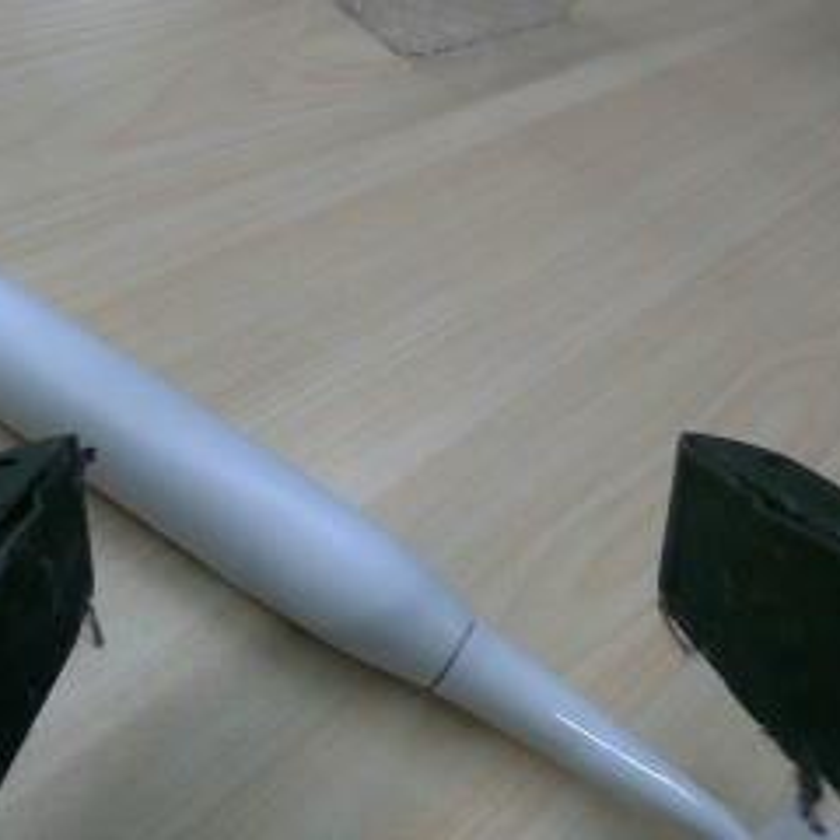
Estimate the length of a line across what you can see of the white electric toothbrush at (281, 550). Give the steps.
Actual span ≈ 2.3 cm
Edge pixels: (253, 592), (322, 491)
Span in pixels = sqrt((322 - 253)^2 + (592 - 491)^2) = 122 px
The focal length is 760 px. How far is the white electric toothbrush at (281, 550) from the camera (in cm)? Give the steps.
Distance from the camera = focal length * actual span / span in pixels = 760 * 2.3 / 122 = 14.3 cm
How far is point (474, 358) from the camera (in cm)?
19.8
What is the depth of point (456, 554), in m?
0.162
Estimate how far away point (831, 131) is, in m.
0.316
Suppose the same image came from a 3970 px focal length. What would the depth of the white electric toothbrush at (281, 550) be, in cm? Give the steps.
Distance from the camera = focal length * actual span / span in pixels = 3970 * 2.3 / 122 = 74.8 cm
